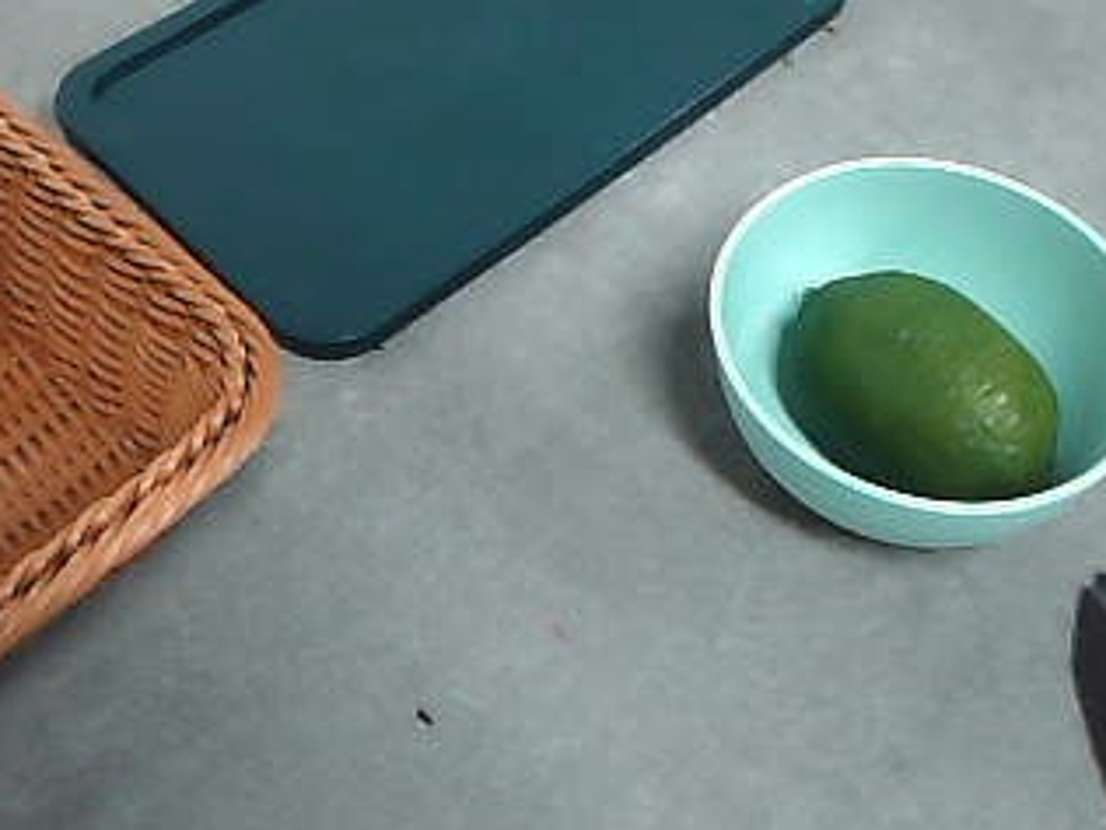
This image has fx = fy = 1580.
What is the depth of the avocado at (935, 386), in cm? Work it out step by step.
Actual span: about 7.6 cm
Edges: (782, 370), (1053, 400)
Span in the image = sqrt((1053 - 782)^2 + (400 - 370)^2) = 273 px
Distance from the camera = focal length * actual span / span in the image = 1580 * 7.6 / 273 = 44.0 cm
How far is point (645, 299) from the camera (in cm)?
50.3
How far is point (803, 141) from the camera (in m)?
0.542
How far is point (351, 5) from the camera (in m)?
0.574
